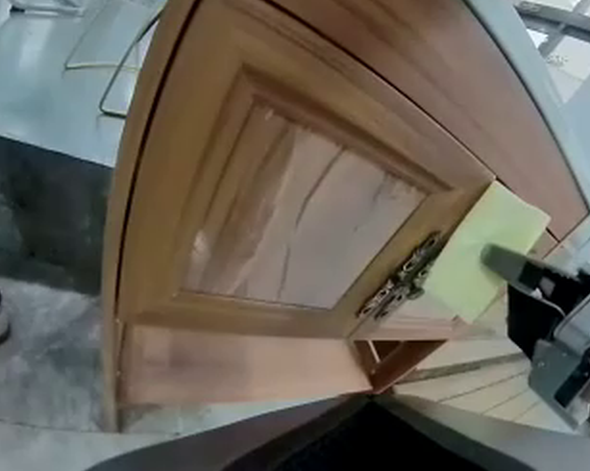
Measured in 3D, the distance from the metal handles at pixel 396,283 to the cloth at pixel 481,252 is 10.0cm.
The additional distance from the camera to the metal handles at pixel 396,283, beyond the cloth at pixel 481,252, is 5.3cm.
Between the surface at 494,152 and the surface at 281,404, the one that lies farther from the camera is the surface at 281,404.
The photo places the surface at 218,27 at a depth of 13.7cm.
The z-distance from the camera to the surface at 337,49 is 15.1cm.
The depth at the surface at 93,304 is 62.3cm.
Straight-line distance, the surface at 337,49 to the surface at 377,150: 7.9cm.
